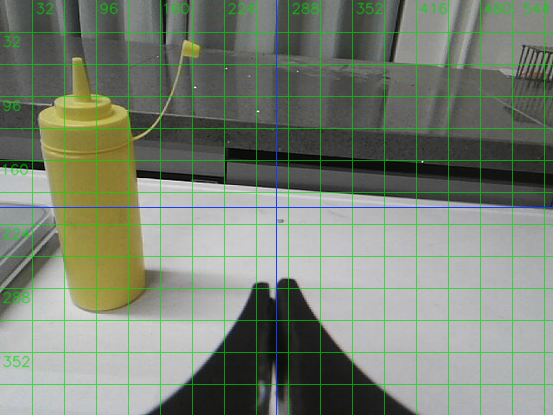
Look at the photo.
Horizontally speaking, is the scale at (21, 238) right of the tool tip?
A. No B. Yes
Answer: A. No
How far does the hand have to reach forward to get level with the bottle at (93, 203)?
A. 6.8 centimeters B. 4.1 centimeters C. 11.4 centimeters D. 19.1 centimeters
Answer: D. 19.1 centimeters
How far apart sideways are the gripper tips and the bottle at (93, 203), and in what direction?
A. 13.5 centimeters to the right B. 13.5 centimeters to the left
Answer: B. 13.5 centimeters to the left
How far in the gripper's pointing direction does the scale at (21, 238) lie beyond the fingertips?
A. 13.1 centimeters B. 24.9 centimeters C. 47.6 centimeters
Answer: B. 24.9 centimeters
